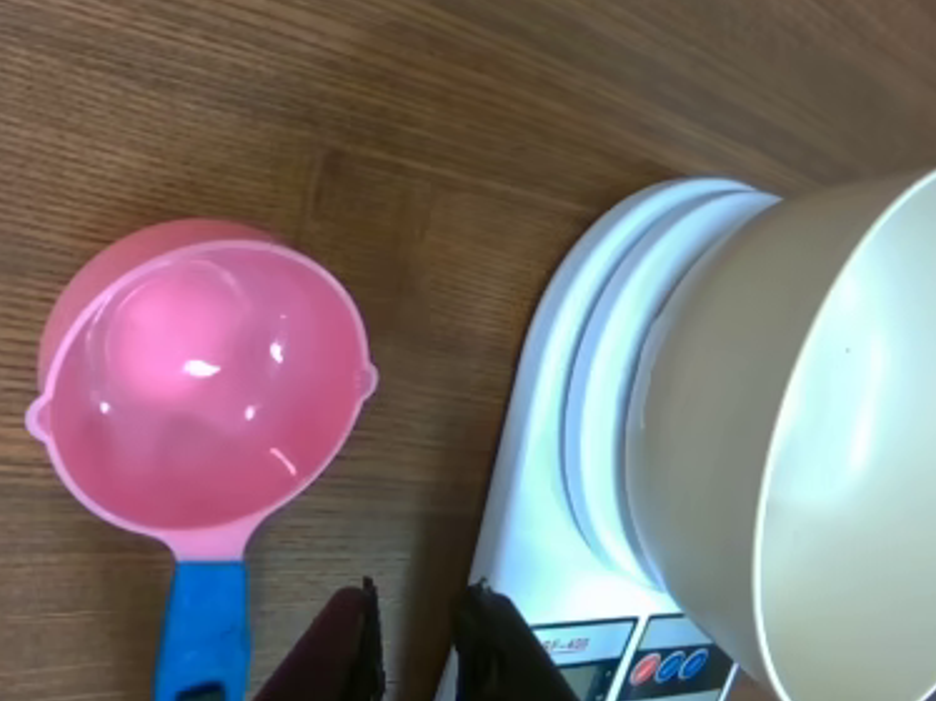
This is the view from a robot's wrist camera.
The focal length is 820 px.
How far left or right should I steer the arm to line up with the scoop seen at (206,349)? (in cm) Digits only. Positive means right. -5.7
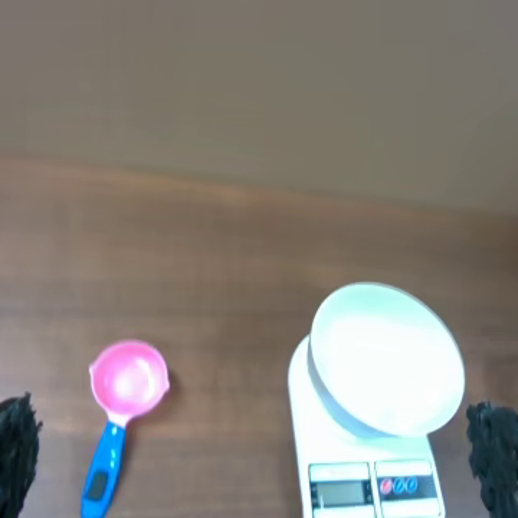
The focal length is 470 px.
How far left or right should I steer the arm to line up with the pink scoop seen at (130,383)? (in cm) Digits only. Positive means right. -14.3
